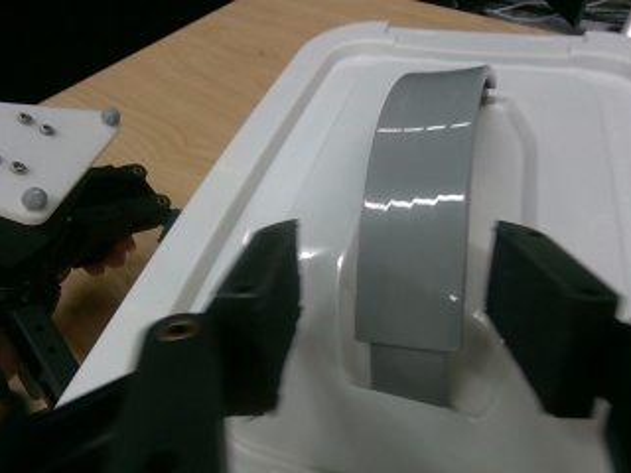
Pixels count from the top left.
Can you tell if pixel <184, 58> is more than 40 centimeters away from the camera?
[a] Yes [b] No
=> [a]
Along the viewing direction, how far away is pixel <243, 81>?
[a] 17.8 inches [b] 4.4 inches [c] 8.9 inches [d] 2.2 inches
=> [a]
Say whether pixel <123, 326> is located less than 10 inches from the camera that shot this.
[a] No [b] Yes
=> [b]
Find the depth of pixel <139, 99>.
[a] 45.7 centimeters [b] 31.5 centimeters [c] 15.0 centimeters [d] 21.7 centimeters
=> [a]
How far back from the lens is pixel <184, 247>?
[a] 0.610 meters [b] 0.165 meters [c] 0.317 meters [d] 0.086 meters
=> [b]
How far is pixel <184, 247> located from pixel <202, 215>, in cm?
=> 1.7 centimeters.
